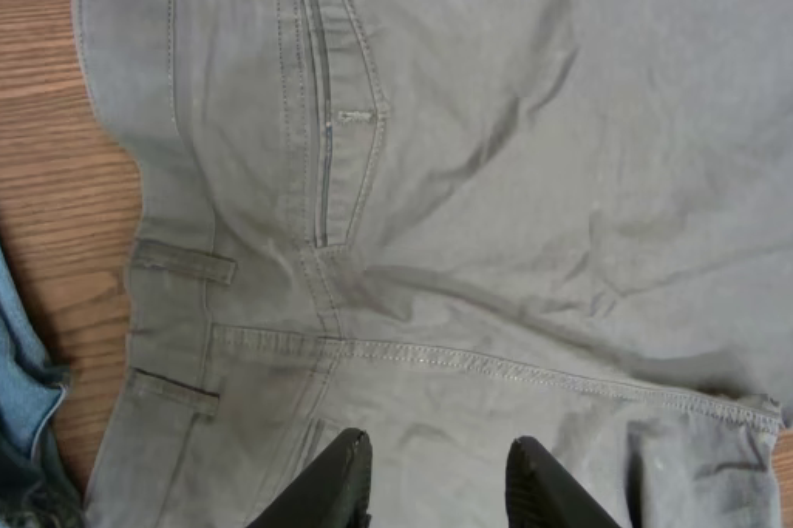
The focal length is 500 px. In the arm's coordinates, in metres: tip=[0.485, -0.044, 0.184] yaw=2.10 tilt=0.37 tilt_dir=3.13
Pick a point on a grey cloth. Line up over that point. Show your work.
Grey cloth: pixel (541, 216)
Spot straight below the gripper: (373, 291)
Error right in the image ≈ 0.098 m
Error up in the image ≈ 0.042 m
Image right, in the arm's axes = (cos(yaw), sin(yaw)) = (cos(2.10), sin(2.10)) = (-0.505, 0.863)
Image up, in the arm's axes = (-sin(yaw), cos(yaw)) = (-0.863, -0.505)
Move = error right × image right + error up × image up = 0.098 × (-0.505, 0.863) + 0.042 × (-0.863, -0.505) = (-0.086, 0.063) m
New position = tip + move = (0.485, -0.044) + (-0.086, 0.063) = (0.399, 0.019) m
Distance to move = √((-0.086)² + 0.063²) = 0.107 m
Already lined up (within 0.02 m)? 0.107 ≥ 0.02, so no
